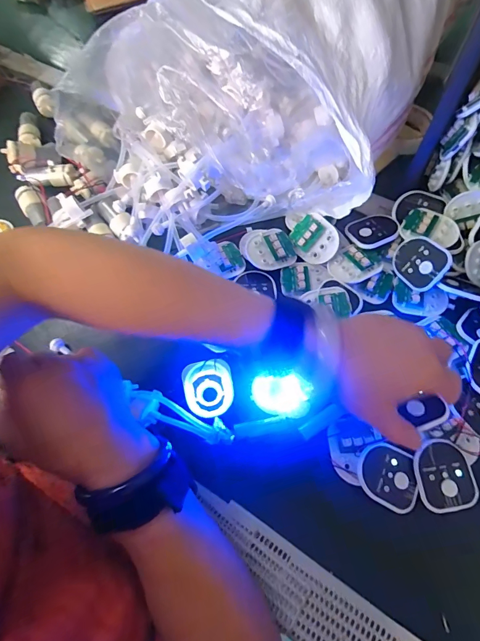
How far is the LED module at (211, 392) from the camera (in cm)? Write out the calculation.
Edges: (211, 359), (211, 418)
True size: about 5.9 cm
Size in pixels = 418 - 359 = 59 px
Focal length: about 360 px
Depth = focal length * true size / size in pixels = 360 * 5.9 / 59 = 36.0 cm
